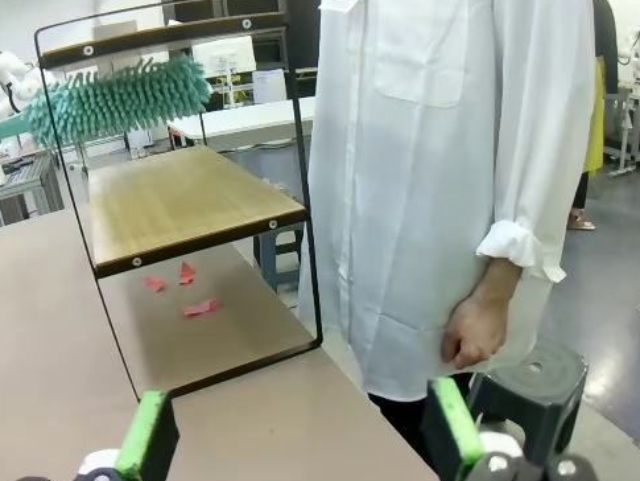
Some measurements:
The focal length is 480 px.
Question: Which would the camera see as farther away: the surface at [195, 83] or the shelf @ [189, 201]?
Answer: surface at [195, 83]

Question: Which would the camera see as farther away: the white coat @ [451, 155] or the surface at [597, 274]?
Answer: surface at [597, 274]

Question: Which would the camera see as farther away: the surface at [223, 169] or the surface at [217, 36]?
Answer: surface at [223, 169]

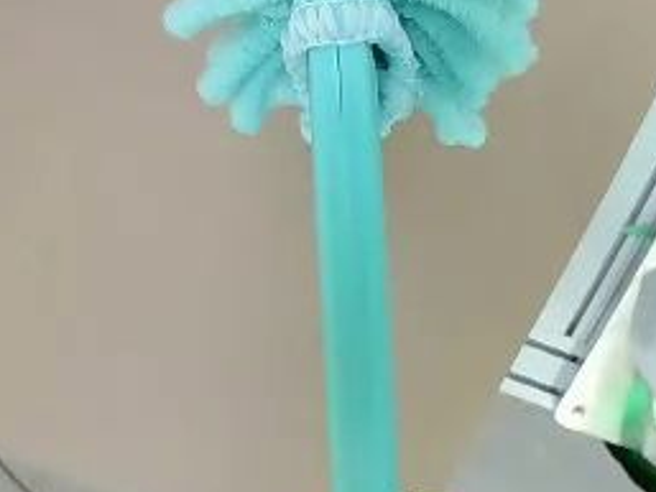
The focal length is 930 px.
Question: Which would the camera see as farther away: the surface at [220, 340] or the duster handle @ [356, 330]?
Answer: surface at [220, 340]

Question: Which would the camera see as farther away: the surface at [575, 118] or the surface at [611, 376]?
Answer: surface at [611, 376]

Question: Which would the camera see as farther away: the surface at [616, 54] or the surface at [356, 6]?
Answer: surface at [616, 54]

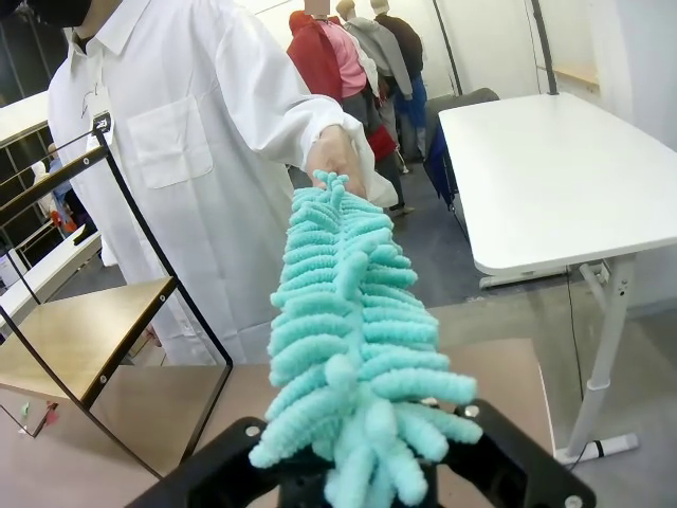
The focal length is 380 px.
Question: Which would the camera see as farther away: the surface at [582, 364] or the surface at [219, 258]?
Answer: surface at [582, 364]

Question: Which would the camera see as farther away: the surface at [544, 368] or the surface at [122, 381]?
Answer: surface at [544, 368]

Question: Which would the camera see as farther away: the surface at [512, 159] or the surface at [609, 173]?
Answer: surface at [512, 159]

